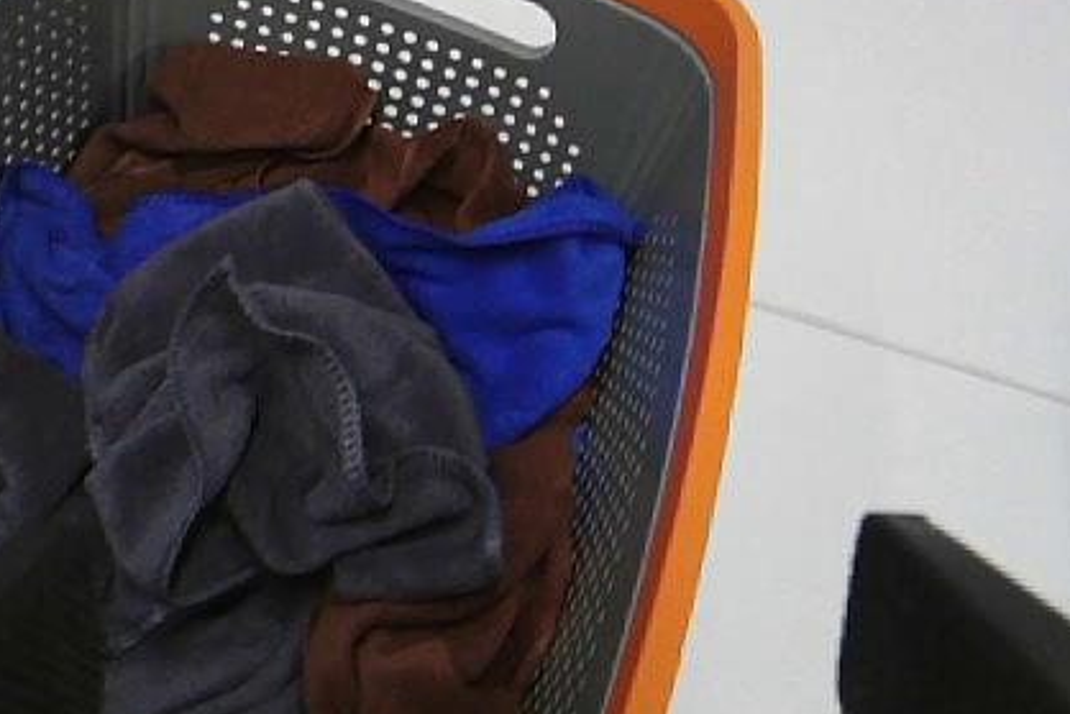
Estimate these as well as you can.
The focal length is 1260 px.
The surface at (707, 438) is 0.193m above the table.
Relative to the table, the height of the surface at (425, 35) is 0.126m.
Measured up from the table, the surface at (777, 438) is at 0.000m.
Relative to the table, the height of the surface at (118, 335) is 0.079m.
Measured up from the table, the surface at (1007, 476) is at 0.000m.
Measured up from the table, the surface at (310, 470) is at 0.105m.
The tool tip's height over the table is 0.340m.
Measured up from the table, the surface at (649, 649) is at 0.193m.
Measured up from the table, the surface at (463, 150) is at 0.086m.
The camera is 0.449m above the table.
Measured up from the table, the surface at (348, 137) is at 0.085m.
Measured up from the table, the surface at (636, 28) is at 0.169m.
